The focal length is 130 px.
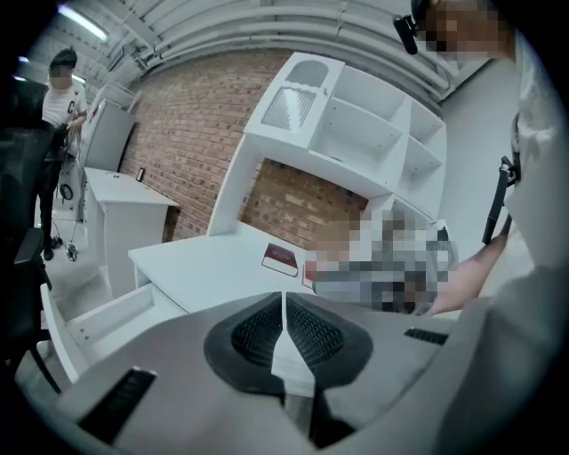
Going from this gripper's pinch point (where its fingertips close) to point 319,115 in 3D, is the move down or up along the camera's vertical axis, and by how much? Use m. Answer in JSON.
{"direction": "up", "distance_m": 0.526}

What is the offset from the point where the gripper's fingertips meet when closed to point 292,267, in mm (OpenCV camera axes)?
(31, 118, 444)

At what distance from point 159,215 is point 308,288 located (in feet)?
3.606

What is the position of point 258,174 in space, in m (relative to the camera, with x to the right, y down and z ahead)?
(-0.168, -0.350, 0.846)

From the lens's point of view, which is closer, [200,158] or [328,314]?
[328,314]

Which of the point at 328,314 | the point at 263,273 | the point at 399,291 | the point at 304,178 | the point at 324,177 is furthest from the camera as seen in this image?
the point at 304,178

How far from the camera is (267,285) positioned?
16.64 inches

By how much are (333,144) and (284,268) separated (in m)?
0.760

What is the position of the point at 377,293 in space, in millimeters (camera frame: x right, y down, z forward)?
(103, 73, 122)

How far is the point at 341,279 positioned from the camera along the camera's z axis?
141 millimetres

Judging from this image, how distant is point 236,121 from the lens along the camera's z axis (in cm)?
83.4

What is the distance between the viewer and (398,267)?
12.9 cm

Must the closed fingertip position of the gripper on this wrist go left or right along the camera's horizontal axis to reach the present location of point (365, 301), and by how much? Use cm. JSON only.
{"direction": "right", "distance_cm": 8.4}

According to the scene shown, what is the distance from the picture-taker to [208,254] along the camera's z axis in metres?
0.447

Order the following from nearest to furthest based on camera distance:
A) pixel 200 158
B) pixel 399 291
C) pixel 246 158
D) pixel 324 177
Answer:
pixel 399 291
pixel 246 158
pixel 324 177
pixel 200 158

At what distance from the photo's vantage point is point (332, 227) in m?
0.812

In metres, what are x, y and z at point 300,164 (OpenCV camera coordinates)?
(0.087, -0.335, 0.676)

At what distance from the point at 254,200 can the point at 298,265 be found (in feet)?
1.618

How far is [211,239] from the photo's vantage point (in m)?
0.574

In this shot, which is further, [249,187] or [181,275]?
[249,187]

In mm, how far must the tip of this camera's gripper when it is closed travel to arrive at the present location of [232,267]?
386

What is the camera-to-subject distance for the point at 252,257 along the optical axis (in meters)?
0.589

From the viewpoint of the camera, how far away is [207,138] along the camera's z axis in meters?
0.873

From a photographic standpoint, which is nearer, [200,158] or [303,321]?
[303,321]

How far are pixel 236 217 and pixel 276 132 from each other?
1.707 ft

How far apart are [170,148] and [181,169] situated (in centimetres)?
32.1

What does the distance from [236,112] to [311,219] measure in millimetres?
1009
